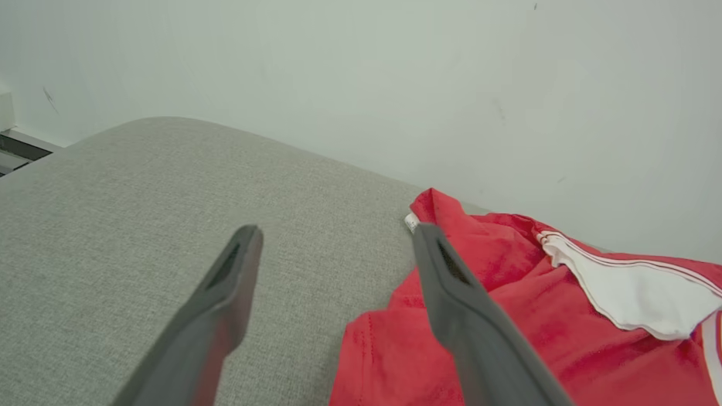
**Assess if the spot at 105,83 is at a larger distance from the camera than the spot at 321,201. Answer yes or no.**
Yes.

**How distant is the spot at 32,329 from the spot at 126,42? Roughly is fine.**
64 cm.

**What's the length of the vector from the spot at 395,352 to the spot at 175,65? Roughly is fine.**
65 cm.

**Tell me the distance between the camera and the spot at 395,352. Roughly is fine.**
20 cm.

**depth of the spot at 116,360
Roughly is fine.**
17 cm.

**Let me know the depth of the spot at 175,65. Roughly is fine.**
64 cm.

